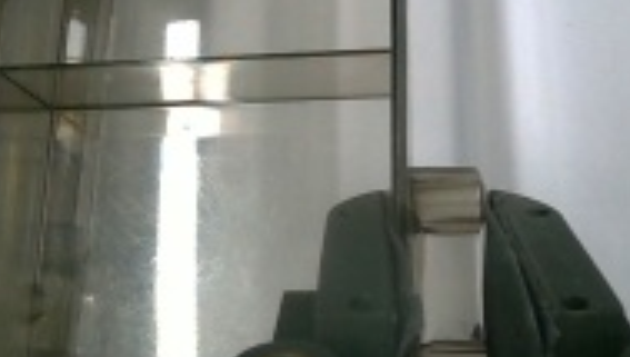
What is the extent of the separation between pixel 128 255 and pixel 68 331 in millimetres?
21

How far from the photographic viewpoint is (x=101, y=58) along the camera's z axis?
0.592 feet

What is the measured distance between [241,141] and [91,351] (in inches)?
2.22

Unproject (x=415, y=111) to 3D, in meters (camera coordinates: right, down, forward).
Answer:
(0.022, -0.015, 0.159)

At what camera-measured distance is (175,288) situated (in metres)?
0.160

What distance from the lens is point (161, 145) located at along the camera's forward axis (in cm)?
17.0

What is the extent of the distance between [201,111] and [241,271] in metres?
0.039

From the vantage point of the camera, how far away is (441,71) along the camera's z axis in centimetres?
16.1

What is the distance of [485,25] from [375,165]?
0.132 feet

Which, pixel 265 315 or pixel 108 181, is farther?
pixel 108 181

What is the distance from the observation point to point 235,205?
16.3cm

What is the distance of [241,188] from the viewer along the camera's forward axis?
16.3 cm

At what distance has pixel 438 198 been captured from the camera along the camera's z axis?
9.9cm

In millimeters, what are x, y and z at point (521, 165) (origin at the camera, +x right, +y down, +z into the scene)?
(44, -3, 151)

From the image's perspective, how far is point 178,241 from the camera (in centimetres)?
16.3

